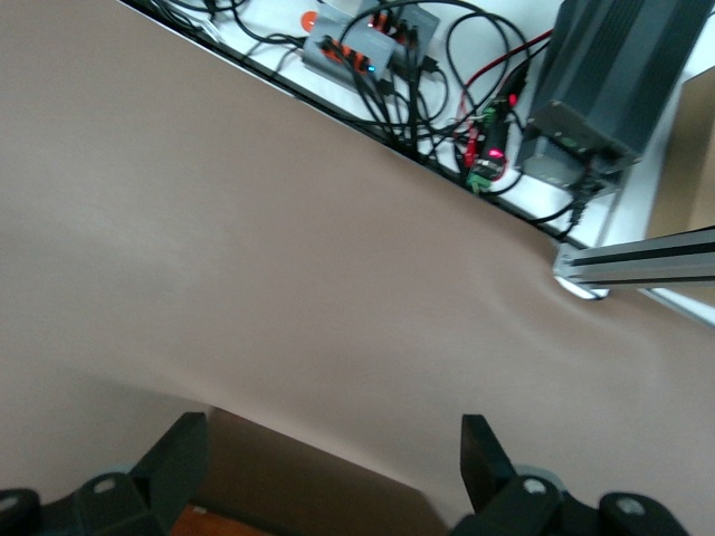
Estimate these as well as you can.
Input: Determine whether the aluminium rail is within 16 centimetres of the end-effector fingertips. Return a boolean.
Output: false
